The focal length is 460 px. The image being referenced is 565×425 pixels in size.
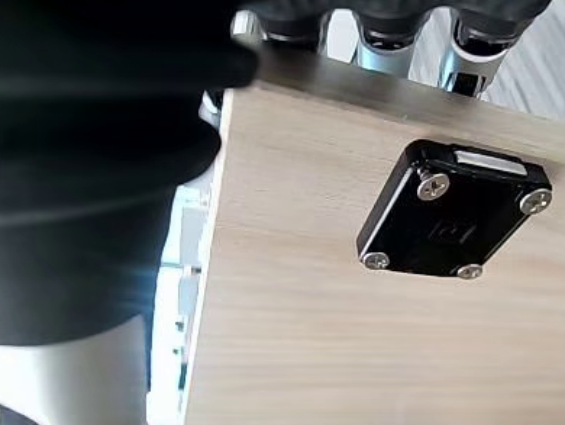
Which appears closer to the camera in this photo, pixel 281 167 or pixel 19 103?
pixel 19 103

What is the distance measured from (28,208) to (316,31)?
0.074 m

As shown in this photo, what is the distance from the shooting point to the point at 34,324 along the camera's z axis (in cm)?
7.4

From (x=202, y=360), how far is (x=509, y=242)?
5.30 inches

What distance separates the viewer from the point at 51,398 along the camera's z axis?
0.088 m

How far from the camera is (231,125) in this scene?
0.349 feet

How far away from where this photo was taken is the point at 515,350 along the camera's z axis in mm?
217

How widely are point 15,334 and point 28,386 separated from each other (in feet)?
0.054

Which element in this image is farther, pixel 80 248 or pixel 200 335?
pixel 200 335

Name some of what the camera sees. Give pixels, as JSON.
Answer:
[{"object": "black latch", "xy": [452, 212]}]

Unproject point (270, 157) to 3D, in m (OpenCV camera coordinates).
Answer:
(-0.003, -0.014, 0.115)

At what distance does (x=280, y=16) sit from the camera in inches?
3.23

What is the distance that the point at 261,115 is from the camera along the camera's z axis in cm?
10.5

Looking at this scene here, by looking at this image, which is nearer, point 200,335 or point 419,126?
point 419,126

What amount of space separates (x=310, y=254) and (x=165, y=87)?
0.307 ft

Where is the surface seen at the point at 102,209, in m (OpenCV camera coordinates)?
(-0.025, 0.000, 0.064)

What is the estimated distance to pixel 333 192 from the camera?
126mm

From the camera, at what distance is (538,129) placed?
0.131 metres
